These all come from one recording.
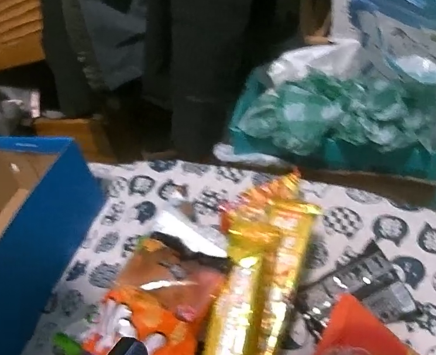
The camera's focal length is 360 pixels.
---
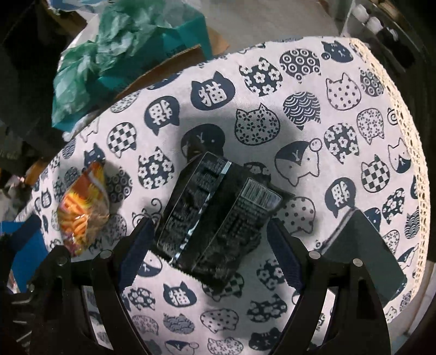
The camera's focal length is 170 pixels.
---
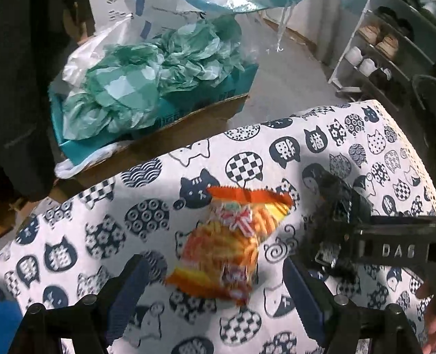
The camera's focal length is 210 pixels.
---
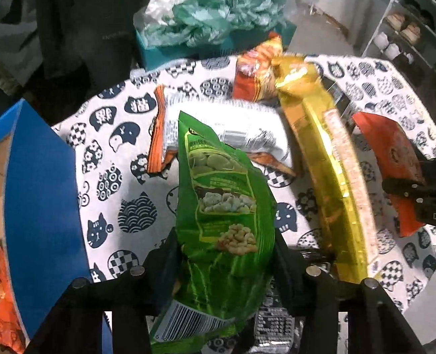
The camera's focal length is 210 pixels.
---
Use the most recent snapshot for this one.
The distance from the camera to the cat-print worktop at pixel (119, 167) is 0.192 m.
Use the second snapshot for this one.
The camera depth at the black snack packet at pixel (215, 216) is 0.110 m.
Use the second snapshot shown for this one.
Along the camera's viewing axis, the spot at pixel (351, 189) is 0.115 m out.
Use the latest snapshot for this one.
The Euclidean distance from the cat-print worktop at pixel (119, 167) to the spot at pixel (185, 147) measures 0.122 m.
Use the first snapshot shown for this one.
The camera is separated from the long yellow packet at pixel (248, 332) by 0.242 m.
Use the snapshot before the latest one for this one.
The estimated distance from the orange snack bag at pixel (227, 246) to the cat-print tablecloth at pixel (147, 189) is 0.099 m.
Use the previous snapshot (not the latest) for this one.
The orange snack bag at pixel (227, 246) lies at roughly 0.124 m from the camera.
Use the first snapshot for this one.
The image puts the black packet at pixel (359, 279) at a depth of 0.294 m.
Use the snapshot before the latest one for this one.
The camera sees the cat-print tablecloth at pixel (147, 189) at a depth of 0.185 m.
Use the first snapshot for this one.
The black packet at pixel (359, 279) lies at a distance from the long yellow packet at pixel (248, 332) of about 0.119 m.
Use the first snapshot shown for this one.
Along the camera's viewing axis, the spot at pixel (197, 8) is 0.475 m out.
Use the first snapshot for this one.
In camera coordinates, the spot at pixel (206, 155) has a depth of 0.589 m.
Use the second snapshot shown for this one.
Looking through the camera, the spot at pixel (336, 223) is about 0.116 m away.
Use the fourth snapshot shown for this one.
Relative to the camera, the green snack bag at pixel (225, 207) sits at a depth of 0.093 m.
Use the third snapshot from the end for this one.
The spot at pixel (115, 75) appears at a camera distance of 0.203 m.
